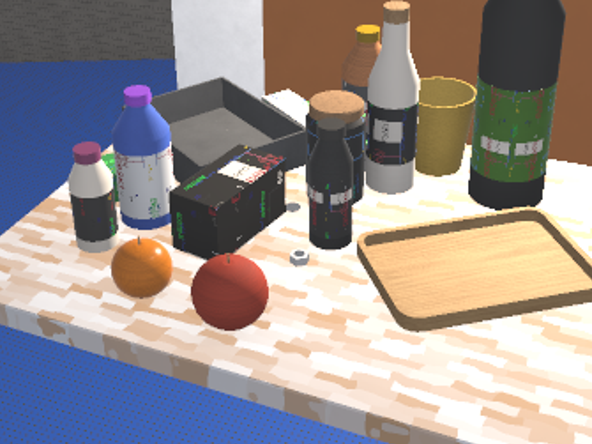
The bottle at 331,188 sits 110.6 centimeters from the camera.
The box at 228,202 has a depth from the camera of 110.3 centimeters.
In the real scene, the bottle at 331,188 and the cup at 442,124 are separated by 20.6 centimeters, point to point.
The distance from the box at 228,202 to the spot at pixel 531,130 is 35.0 centimeters.
